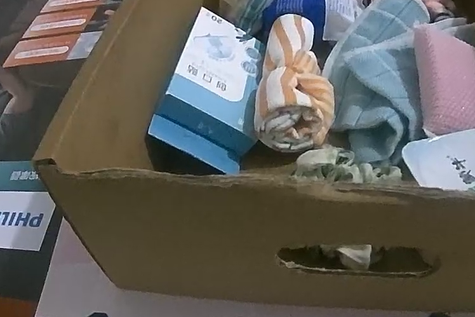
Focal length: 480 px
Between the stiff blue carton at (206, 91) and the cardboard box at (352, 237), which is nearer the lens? the cardboard box
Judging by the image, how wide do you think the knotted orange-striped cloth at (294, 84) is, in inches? approx. 1.9 inches
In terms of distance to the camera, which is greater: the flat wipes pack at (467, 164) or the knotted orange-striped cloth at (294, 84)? the knotted orange-striped cloth
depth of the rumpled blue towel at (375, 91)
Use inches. approx. 12.9 inches
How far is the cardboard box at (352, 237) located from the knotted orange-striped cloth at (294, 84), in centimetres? approx. 15.5 centimetres
